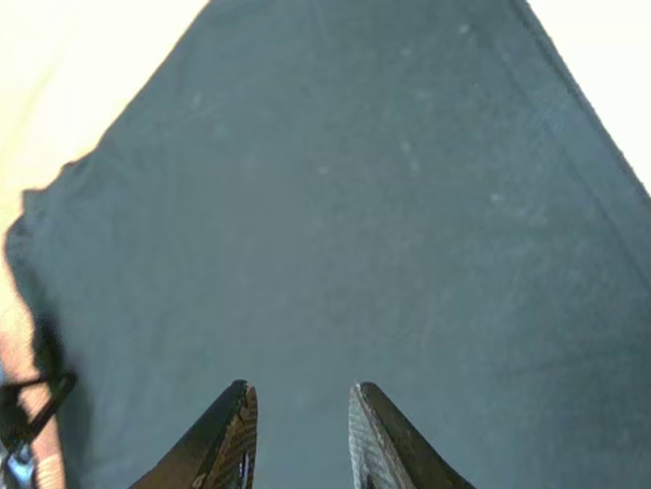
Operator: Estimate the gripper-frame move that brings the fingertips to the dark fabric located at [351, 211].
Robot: Right by 3.2 centimetres / down by 2.9 centimetres / forward by 19.8 centimetres.
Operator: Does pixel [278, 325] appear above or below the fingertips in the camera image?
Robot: Above.
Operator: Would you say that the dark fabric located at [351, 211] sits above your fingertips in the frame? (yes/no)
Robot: Yes.
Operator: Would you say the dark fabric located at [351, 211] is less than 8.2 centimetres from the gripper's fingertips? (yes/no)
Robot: No.
